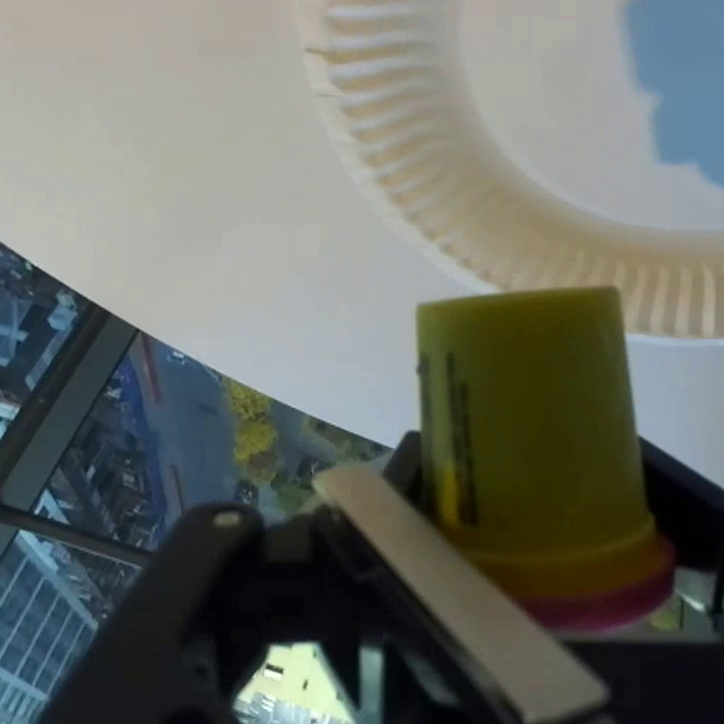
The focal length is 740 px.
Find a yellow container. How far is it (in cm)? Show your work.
Pixel: (532, 459)
Opposite edges: (426, 483), (636, 439)
Span in pixels = sqrt((636 - 426)**2 + (483 - 439)**2) = 215 px
Physical span ~ 3.7 cm
Depth = focal length * physical span / span in pixels = 740 * 3.7 / 215 = 12.7 cm
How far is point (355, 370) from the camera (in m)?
0.395
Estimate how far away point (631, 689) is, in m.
0.080
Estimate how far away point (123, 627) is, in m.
0.089
